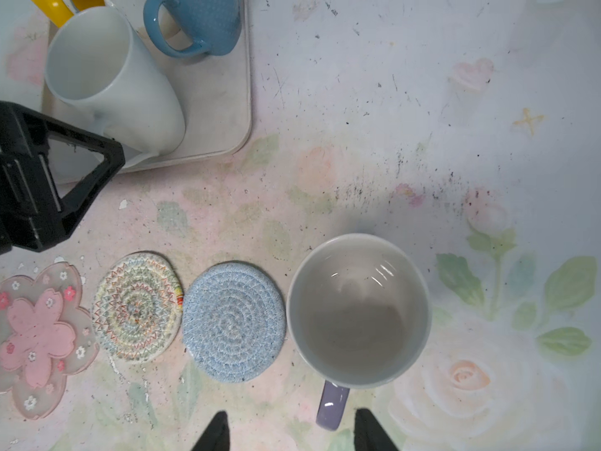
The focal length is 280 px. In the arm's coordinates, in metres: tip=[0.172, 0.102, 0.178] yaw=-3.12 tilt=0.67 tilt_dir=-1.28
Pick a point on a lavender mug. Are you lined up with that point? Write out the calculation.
Lavender mug: pixel (359, 309)
Where the gripper would land if lowered vertically: (314, 374)
Gap right in the picture: about 0.033 m
Gap up in the picture: about 0.040 m
Picture right, in the arm's axes = (cos(yaw), sin(yaw)) = (cos(-3.12), sin(-3.12)) = (-1.000, -0.022)
Picture up, in the arm's axes = (-sin(yaw), cos(yaw)) = (0.022, -1.000)
Move = gap right * picture right + gap up * picture up = 0.033 * (-1.000, -0.022) + 0.040 * (0.022, -1.000) = (-0.032, -0.041) m
New position = tip + move = (0.172, 0.102) + (-0.032, -0.041) = (0.140, 0.061) m
Distance to move = sqrt((-0.032)^2 + (-0.041)^2) = 0.052 m
Lined up (within 0.02 m)? 0.052 >= 0.02, so no
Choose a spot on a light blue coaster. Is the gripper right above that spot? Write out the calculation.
Light blue coaster: pixel (233, 321)
Where the gripper would land if lowered vertically: (314, 374)
Gap right in the picture: about -0.087 m
Gap up in the picture: about 0.030 m
Picture right, in the arm's axes = (cos(yaw), sin(yaw)) = (cos(-3.12), sin(-3.12)) = (-1.000, -0.022)
Picture up, in the arm's axes = (-sin(yaw), cos(yaw)) = (0.022, -1.000)
Move = gap right * picture right + gap up * picture up = -0.087 * (-1.000, -0.022) + 0.030 * (0.022, -1.000) = (0.088, -0.028) m
New position = tip + move = (0.172, 0.102) + (0.088, -0.028) = (0.260, 0.074) m
Distance to move = sqrt(0.088^2 + (-0.028)^2) = 0.092 m
Lined up (within 0.02 m)? 0.092 >= 0.02, so no
